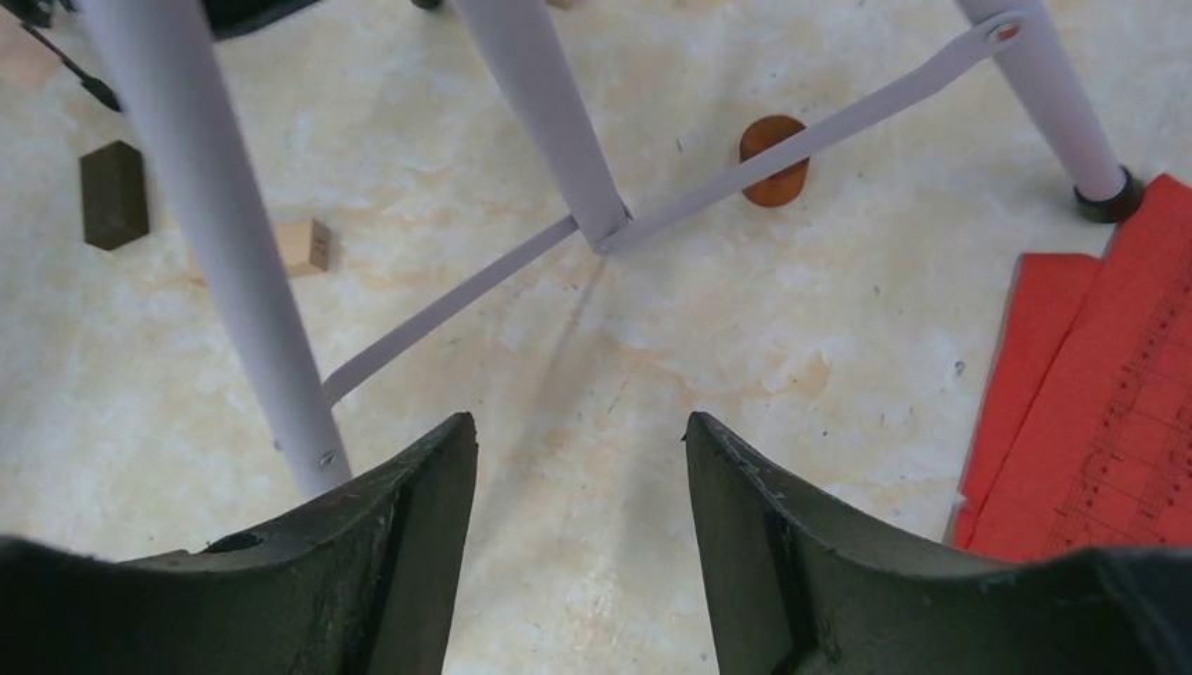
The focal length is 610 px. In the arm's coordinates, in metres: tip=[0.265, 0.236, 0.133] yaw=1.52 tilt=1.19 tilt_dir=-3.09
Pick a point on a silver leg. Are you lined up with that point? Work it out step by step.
Silver leg: pixel (151, 34)
Spot straight below the gripper: (647, 471)
Gap right in the image ≈ -0.035 m
Gap up in the image ≈ 0.036 m
Image right, in the arm's axes = (cos(yaw), sin(yaw)) = (cos(1.52), sin(1.52)) = (0.051, 0.999)
Image up, in the arm's axes = (-sin(yaw), cos(yaw)) = (-0.999, 0.051)
Move = gap right × image right + gap up × image up = -0.035 × (0.051, 0.999) + 0.036 × (-0.999, 0.051) = (-0.038, -0.033) m
Target = tip + move = (0.265, 0.236) + (-0.038, -0.033) = (0.227, 0.203) m
Length of the move = √((-0.038)² + (-0.033)²) = 0.050 m
Lined up (within 0.02 m)? 0.050 ≥ 0.02, so no
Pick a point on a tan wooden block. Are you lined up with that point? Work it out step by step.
Tan wooden block: pixel (304, 235)
Spot straight below the gripper: (647, 471)
Gap right in the image ≈ -0.171 m
Gap up in the image ≈ 0.118 m
Image right, in the arm's axes = (cos(yaw), sin(yaw)) = (cos(1.52), sin(1.52)) = (0.051, 0.999)
Image up, in the arm's axes = (-sin(yaw), cos(yaw)) = (-0.999, 0.051)
Move = gap right × image right + gap up × image up = -0.171 × (0.051, 0.999) + 0.118 × (-0.999, 0.051) = (-0.127, -0.165) m
Target = tip + move = (0.265, 0.236) + (-0.127, -0.165) = (0.138, 0.071) m
Length of the move = √((-0.127)² + (-0.165)²) = 0.208 m
Lined up (within 0.02 m)? 0.208 ≥ 0.02, so no
